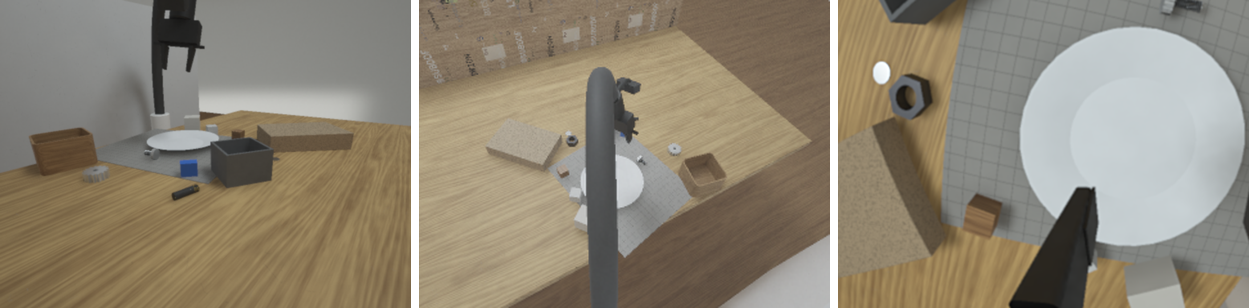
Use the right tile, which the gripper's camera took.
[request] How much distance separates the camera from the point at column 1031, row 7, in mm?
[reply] 310 millimeters
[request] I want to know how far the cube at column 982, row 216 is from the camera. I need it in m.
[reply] 0.344 meters
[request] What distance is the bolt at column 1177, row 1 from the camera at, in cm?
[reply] 26.9 centimeters
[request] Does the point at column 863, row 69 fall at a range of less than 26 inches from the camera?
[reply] yes
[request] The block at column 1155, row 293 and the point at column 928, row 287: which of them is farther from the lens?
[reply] the point at column 928, row 287
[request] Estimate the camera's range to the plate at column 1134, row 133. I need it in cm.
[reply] 32.3 centimeters
